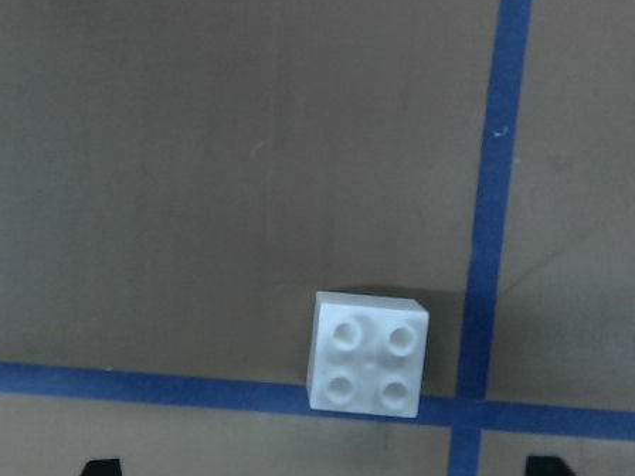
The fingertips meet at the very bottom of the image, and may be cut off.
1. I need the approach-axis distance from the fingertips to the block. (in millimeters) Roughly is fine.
About 34 mm.
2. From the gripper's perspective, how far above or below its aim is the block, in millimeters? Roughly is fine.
Up: 20 mm.
